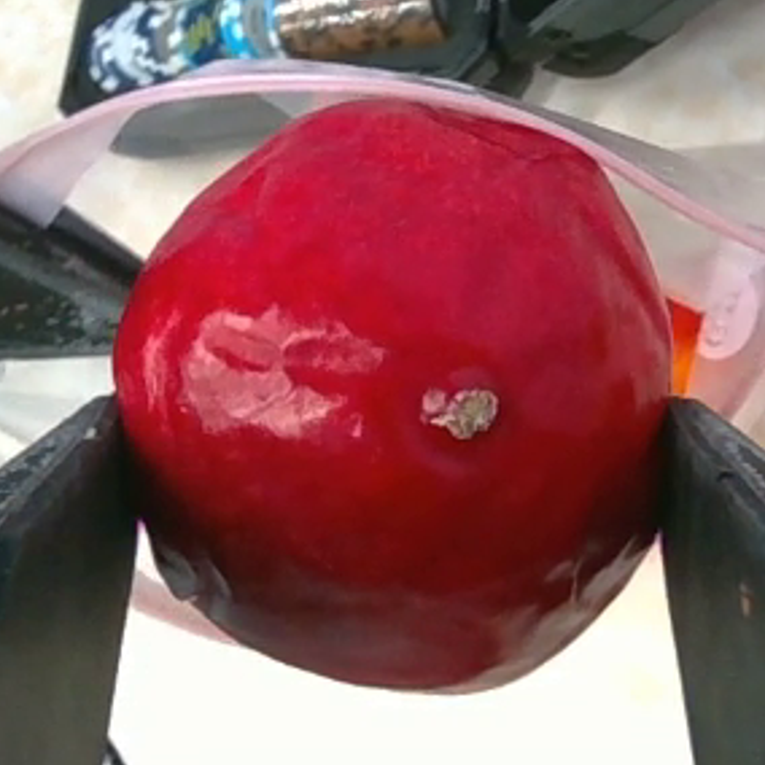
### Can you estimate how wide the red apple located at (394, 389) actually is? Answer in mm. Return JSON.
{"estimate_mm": 62}

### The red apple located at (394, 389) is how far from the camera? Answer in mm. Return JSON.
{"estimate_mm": 119}

